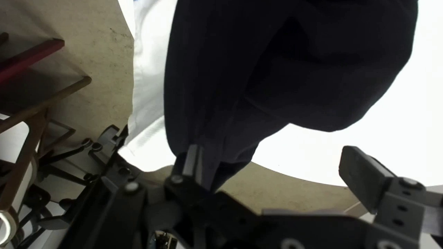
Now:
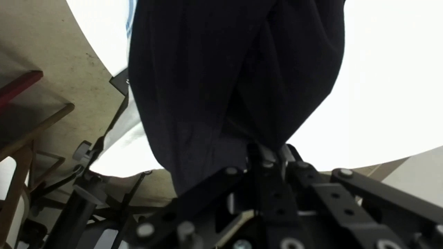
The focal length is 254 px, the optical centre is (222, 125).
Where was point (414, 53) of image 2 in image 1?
out of view
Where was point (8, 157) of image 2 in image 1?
[22, 122]
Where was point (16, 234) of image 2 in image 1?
[21, 198]
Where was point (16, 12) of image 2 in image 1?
out of view
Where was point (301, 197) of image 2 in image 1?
on the gripper
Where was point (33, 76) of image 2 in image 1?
[54, 44]
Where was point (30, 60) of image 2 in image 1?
[53, 27]
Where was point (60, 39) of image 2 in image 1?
[85, 10]
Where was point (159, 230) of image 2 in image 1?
on the gripper
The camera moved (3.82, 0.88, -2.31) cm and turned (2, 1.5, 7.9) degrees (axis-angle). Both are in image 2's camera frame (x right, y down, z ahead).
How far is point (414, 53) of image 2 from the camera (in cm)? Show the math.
Same point in image 1: out of view, so can't triangulate
Depth ≈ 42.1 cm
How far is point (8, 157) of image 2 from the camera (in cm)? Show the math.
Same point in image 1: (22, 122)
Lens distortion: small
Without the rotation = (22, 122) rotated by (-2, -1.5, -7.9) degrees = (13, 160)
Disparity in x = 13 − 8 = 5 px, too small to triangulate
Depth ≈ 115.1 cm
